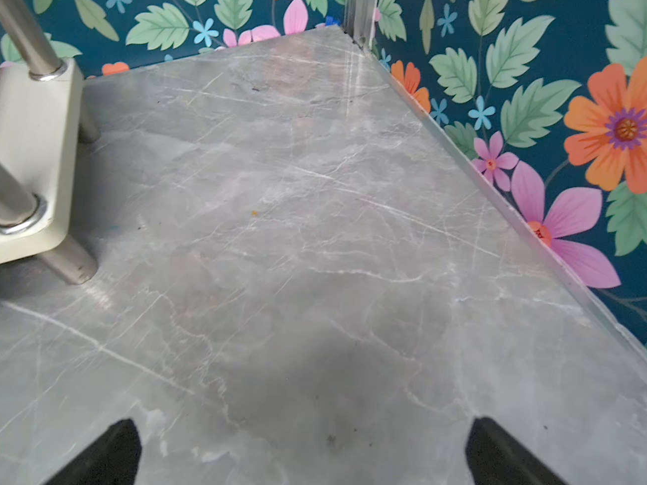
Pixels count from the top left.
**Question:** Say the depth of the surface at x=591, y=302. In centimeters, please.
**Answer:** 25.1 centimeters.

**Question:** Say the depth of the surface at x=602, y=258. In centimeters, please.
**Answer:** 29.5 centimeters.

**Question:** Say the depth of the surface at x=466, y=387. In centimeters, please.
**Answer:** 21.5 centimeters.

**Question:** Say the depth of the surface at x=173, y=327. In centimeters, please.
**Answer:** 22.7 centimeters.

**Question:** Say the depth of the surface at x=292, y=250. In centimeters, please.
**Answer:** 26.5 centimeters.

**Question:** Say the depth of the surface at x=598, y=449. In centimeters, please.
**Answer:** 20.0 centimeters.

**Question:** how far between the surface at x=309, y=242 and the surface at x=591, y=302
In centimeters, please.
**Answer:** 20.5 centimeters.

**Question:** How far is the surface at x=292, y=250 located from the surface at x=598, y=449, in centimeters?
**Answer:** 21.8 centimeters.

